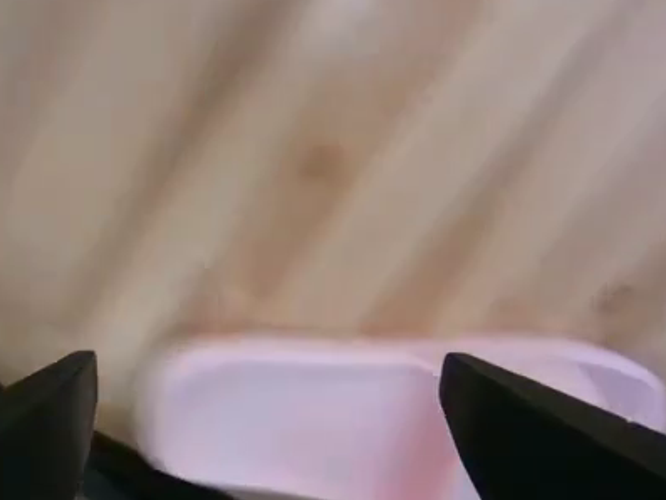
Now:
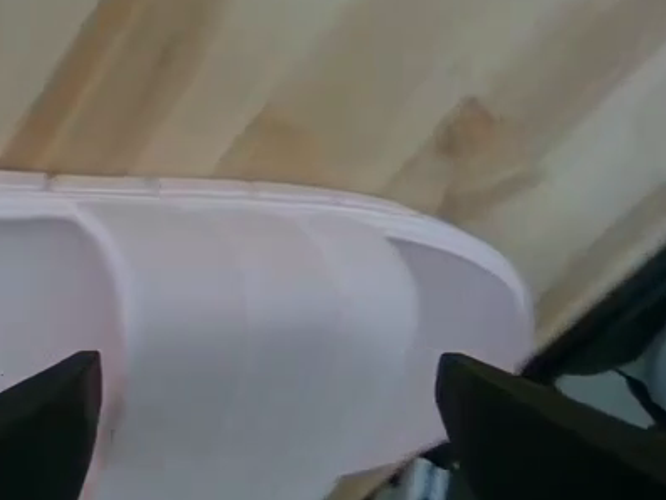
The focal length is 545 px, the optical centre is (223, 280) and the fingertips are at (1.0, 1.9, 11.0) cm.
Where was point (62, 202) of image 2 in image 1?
[402, 354]
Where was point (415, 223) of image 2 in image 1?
[591, 353]
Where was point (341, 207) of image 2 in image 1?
[547, 346]
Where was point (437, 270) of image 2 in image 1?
[608, 381]
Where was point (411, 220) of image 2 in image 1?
[589, 351]
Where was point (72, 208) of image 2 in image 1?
[407, 356]
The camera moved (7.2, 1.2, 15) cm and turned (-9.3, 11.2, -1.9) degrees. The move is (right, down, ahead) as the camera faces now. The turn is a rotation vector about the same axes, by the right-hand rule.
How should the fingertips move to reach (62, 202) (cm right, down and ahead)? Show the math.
In image 1: (402, 354)
Lens distortion: small
Corrected for the turn = (402, 354) rotated by (9.3, -11.2, 1.9) degrees = (288, 267)
Shift in x = 288 − 62 = 226 px
Pixels from centre = 288 − 223 = 65 px
Depth = (focal length × move right − pixels from centre × move ahead) ÷ shift = (545 × 7.2 − 65 × 15) ÷ 226 = (3924 − 975) ÷ 226 = 2949 ÷ 226 = 13.0 cm
Right of the camera = (x − centre x) × depth ÷ focal length = (62 − 223) × 13.0 ÷ 545 = -3.8 cm
Down from the camera = (y − centre y) × depth ÷ focal length = (202 − 280) × 13.0 ÷ 545 = -1.9 cm
From the fingertips = (right, down, depth) − fingertips = (-3.8, -1.9, 13.0) − (1.0, 1.9, 11.0) = (-4.8, -3.8, 2.0) cm
Would the fingertips close on that exact spot? no
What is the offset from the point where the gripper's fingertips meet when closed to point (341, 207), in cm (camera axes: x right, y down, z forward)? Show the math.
In image 1: (547, 346)
Lens distortion: small
Corrected for the turn = (547, 346) rotated by (9.3, -11.2, 1.9) degrees = (414, 263)
Shift in x = 414 − 341 = 73 px
Pixels from centre = 414 − 223 = 191 px
Depth = (focal length × move right − pixels from centre × move ahead) ÷ shift = (545 × 7.2 − 191 × 15) ÷ 73 = (3924 − 2865) ÷ 73 = 1059 ÷ 73 = 14.5 cm
Right of the camera = (x − centre x) × depth ÷ focal length = (341 − 223) × 14.5 ÷ 545 = 3.1 cm
Down from the camera = (y − centre y) × depth ÷ focal length = (207 − 280) × 14.5 ÷ 545 = -1.9 cm
From the fingertips = (right, down, depth) − fingertips = (3.1, -1.9, 14.5) − (1.0, 1.9, 11.0) = (2.1, -3.8, 3.5) cm
Would the fingertips close on that exact spot? no
